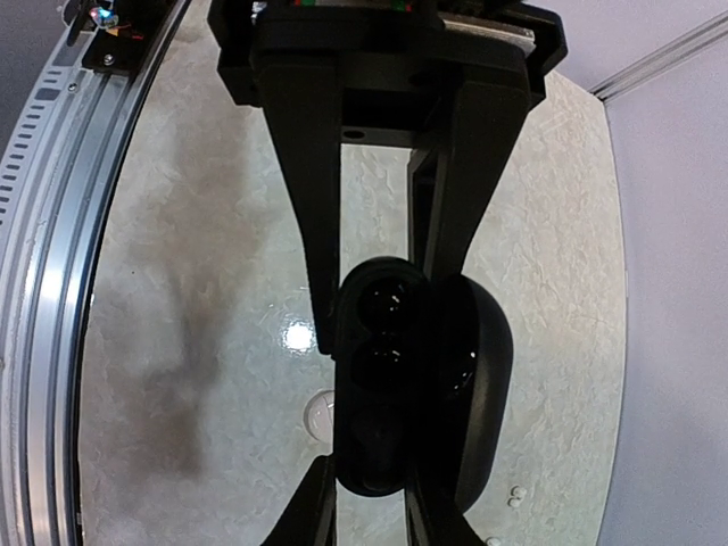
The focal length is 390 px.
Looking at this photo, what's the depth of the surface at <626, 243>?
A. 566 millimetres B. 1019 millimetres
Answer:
A
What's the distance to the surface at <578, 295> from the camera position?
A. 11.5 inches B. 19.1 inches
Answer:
B
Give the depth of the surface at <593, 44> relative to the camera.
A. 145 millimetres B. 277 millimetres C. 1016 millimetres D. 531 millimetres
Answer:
D
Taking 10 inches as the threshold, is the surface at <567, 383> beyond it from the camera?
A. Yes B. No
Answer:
A
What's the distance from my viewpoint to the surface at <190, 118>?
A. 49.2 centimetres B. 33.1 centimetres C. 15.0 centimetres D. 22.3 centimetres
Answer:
B
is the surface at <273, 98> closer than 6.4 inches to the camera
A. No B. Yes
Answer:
B
